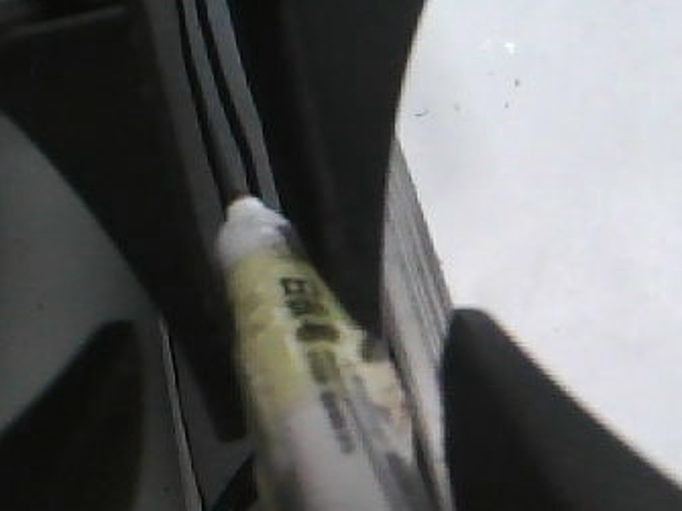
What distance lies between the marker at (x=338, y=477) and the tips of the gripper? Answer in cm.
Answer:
Around 1.2 cm, I'd say.
